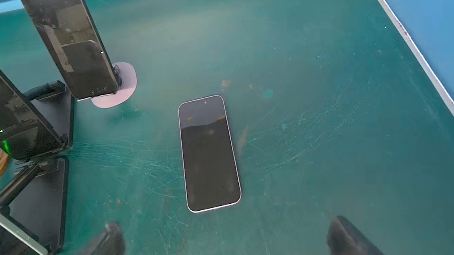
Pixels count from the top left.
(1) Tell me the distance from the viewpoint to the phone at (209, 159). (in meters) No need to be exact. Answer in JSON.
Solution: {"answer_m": 0.32}
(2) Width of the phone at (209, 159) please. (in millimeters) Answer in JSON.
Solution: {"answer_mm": 71}
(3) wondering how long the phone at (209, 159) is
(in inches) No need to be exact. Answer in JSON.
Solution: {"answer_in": 6}
